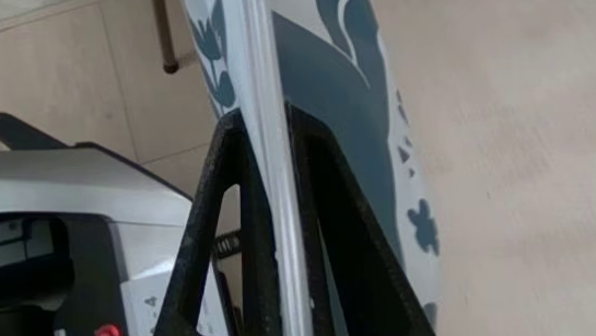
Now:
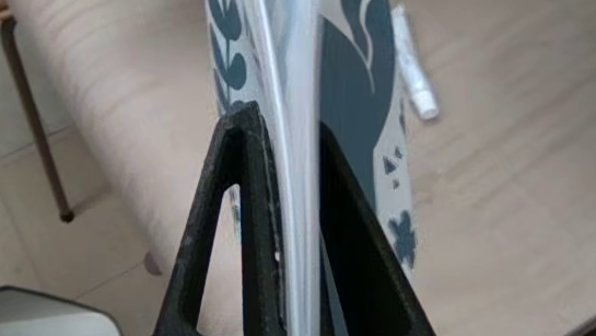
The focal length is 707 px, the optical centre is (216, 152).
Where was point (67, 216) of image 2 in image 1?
[170, 66]
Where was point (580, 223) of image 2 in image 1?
out of view
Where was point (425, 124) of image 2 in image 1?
out of view
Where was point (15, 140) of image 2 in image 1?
out of view
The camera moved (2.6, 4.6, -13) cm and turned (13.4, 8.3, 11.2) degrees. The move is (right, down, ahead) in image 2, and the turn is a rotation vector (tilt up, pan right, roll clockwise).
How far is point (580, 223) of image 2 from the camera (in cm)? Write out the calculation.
In image 1: out of view, so can't triangulate
Depth by eye ≈ 30.7 cm
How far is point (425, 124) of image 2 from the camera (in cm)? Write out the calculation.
In image 1: out of view, so can't triangulate
Depth by eye ≈ 34.7 cm
